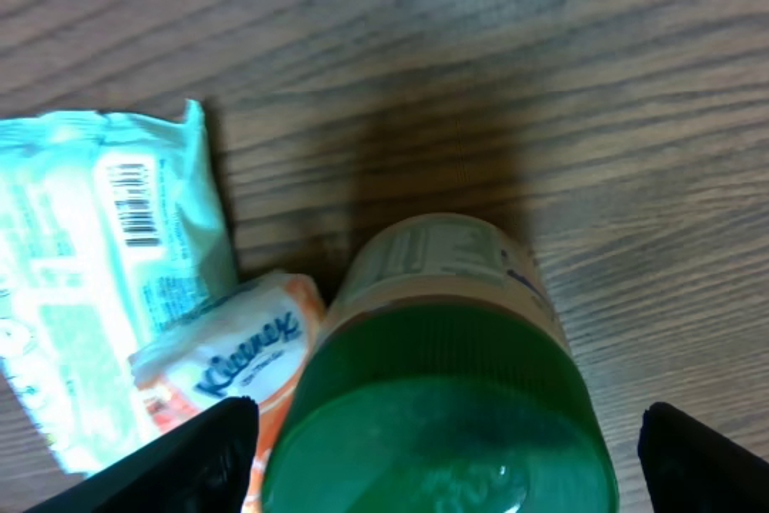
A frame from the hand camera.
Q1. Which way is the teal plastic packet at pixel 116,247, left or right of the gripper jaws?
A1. left

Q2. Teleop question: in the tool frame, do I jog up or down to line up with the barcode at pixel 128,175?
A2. up

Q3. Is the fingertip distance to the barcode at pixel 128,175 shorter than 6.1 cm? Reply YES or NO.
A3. NO

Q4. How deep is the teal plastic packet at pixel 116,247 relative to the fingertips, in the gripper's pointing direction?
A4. about 4.8 cm

